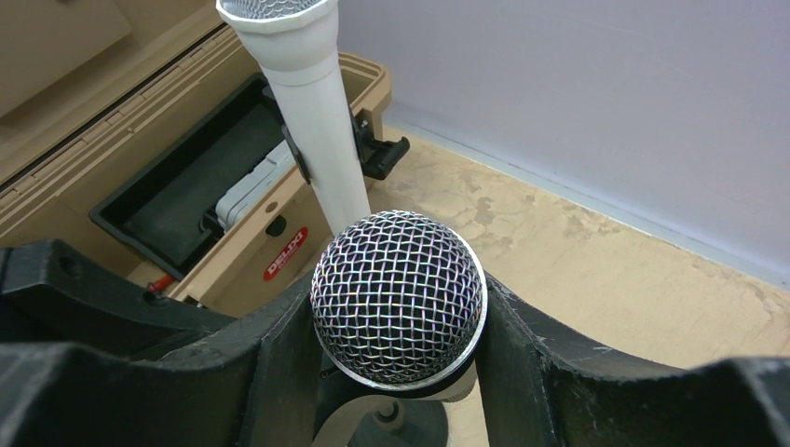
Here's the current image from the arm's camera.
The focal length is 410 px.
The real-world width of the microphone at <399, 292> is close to 5.0 centimetres.
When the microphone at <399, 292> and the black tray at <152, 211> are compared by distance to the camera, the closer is the microphone.
